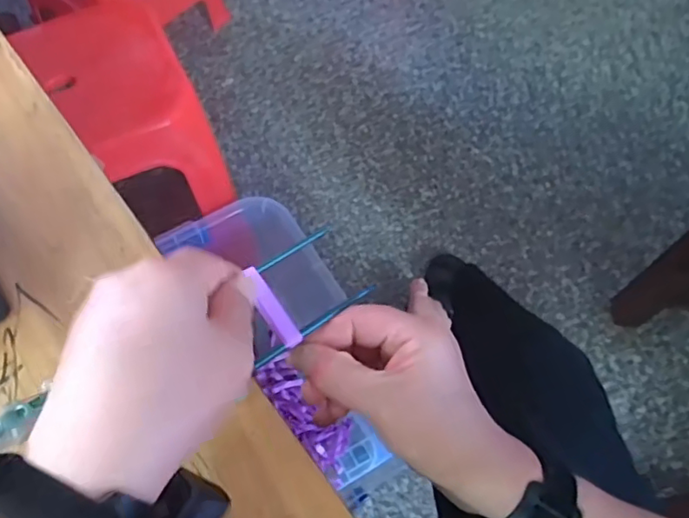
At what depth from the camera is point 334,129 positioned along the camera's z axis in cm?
131.5

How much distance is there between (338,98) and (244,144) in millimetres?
248

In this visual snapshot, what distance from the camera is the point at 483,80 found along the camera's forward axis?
1.391 metres

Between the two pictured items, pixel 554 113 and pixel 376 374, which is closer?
pixel 376 374

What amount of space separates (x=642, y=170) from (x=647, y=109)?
169 millimetres

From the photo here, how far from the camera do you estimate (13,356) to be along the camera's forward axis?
298mm

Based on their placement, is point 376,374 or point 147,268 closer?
point 147,268

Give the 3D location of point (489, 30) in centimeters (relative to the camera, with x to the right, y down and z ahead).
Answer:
(33.6, -53.8, 147.3)

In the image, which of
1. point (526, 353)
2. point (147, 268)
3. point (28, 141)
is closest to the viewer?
point (147, 268)

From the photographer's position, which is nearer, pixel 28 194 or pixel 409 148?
pixel 28 194

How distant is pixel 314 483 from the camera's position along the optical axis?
28.2 centimetres

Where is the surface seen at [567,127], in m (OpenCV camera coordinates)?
(0.475, -0.279, 1.342)

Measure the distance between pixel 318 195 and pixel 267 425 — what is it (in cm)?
96.0

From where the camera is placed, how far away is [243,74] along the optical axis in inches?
54.55

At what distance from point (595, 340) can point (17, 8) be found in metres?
1.596

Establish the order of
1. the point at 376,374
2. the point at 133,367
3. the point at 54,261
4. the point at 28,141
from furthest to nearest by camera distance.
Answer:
the point at 28,141 → the point at 54,261 → the point at 376,374 → the point at 133,367

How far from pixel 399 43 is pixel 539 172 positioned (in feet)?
1.534

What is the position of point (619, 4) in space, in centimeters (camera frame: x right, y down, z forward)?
(63.2, -58.7, 148.8)

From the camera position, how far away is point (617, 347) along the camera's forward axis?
110.3cm

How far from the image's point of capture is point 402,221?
1.205 meters

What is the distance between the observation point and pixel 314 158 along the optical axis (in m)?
1.273

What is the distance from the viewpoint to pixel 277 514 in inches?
10.64

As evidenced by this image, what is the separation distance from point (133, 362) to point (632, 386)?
105.2 cm
